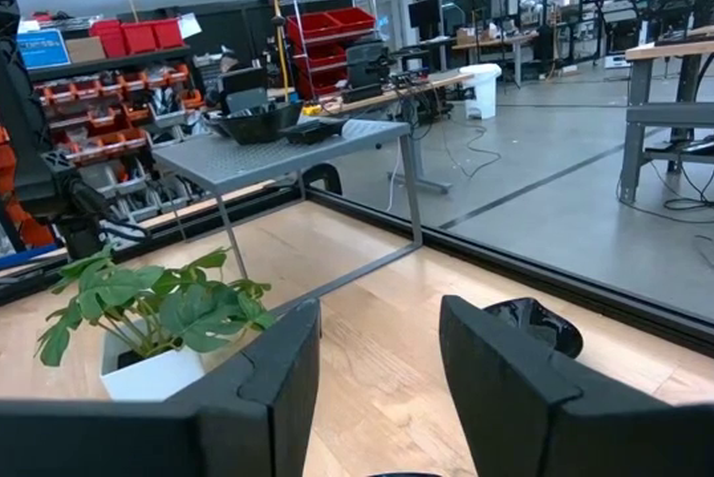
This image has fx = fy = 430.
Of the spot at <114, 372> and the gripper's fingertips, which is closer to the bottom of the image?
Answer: the spot at <114, 372>
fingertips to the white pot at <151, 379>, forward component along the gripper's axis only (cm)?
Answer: 17.1 centimeters
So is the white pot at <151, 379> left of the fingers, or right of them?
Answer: left
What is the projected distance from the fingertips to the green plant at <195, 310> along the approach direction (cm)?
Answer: 16.9 centimeters
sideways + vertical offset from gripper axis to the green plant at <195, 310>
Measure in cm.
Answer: left by 10.8 centimeters and down by 9.6 centimeters
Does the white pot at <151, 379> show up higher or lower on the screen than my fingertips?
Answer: lower
